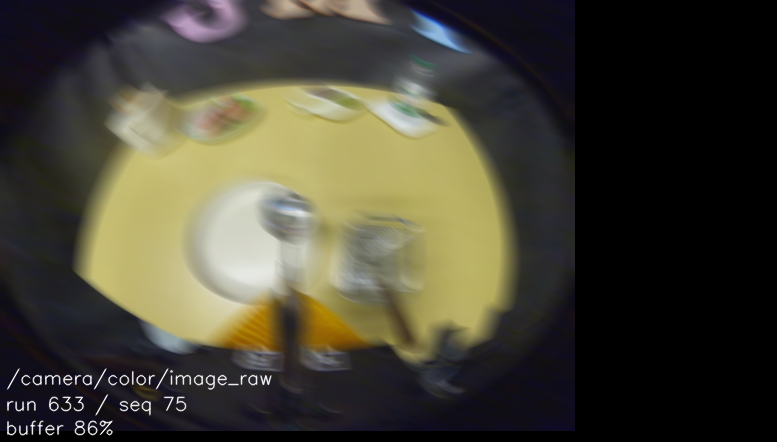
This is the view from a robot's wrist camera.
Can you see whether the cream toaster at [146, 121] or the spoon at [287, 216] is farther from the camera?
The cream toaster.
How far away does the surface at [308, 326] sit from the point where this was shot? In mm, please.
92 millimeters.
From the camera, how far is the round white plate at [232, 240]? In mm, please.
304 millimeters.
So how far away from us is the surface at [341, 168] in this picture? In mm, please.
338 millimeters.
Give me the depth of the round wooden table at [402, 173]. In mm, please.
318 millimeters.
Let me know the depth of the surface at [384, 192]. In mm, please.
308 millimeters.
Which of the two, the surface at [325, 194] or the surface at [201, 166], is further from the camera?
The surface at [201, 166].
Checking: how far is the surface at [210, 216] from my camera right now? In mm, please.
316 millimeters.
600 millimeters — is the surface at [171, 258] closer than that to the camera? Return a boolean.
True
